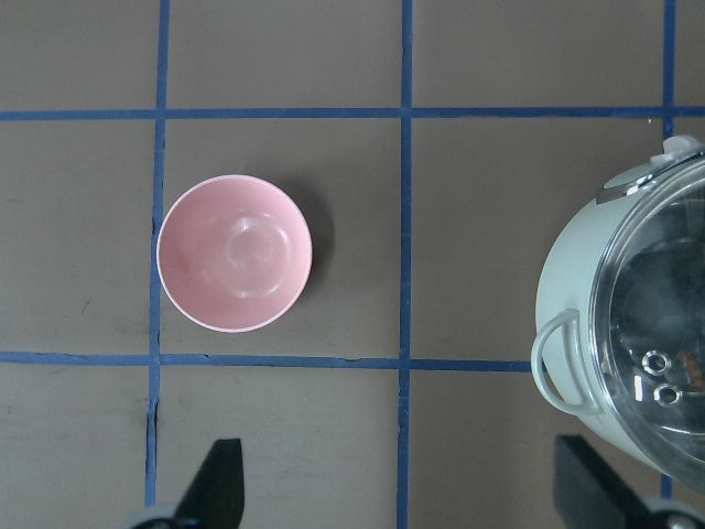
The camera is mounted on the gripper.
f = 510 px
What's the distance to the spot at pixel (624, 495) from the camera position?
11.2 centimetres.
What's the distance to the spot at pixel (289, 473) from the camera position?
48.2 centimetres.
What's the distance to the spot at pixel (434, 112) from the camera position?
48.6 centimetres.
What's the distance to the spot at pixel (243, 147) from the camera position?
49.5 centimetres.
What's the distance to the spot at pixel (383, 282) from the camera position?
48.3 centimetres.
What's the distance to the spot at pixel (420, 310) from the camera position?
48.0 centimetres.
